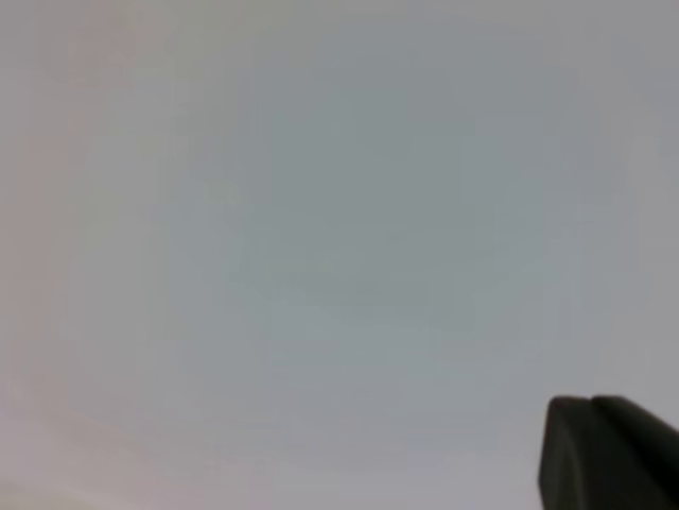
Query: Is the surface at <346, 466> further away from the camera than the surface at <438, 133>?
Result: yes
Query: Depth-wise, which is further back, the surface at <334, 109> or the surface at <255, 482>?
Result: surface at <255, 482>
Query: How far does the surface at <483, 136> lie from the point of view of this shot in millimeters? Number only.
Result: 402
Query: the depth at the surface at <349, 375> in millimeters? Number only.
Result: 495
